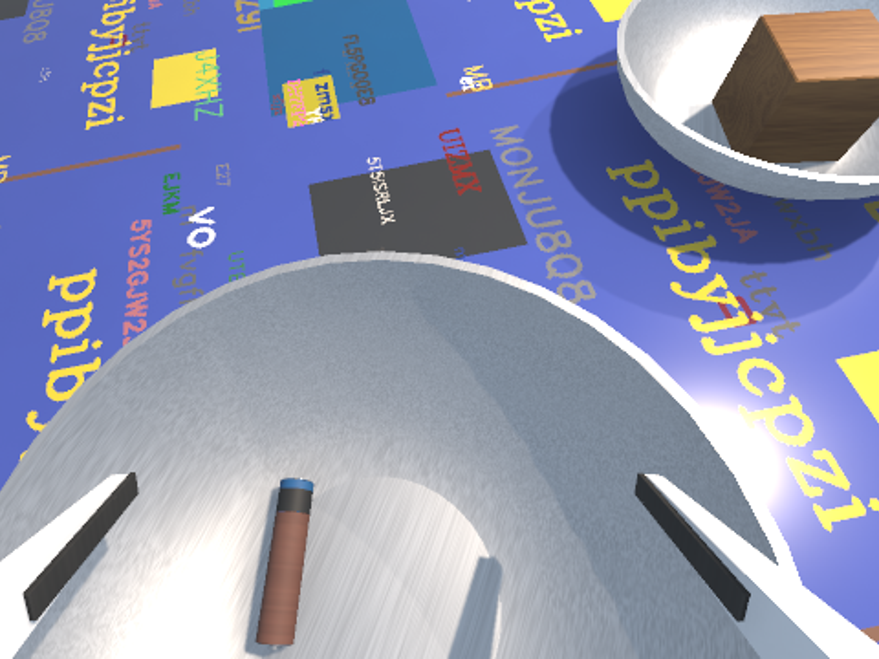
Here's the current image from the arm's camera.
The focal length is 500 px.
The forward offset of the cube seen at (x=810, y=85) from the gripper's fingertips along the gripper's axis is 101 millimetres.
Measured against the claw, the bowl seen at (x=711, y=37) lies right.
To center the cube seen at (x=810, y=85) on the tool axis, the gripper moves 152 millimetres right and 97 millimetres up.
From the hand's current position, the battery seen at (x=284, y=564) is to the left.
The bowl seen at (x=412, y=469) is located 56 millimetres from the end effector's fingertips.
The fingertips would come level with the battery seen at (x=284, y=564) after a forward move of 23 millimetres.
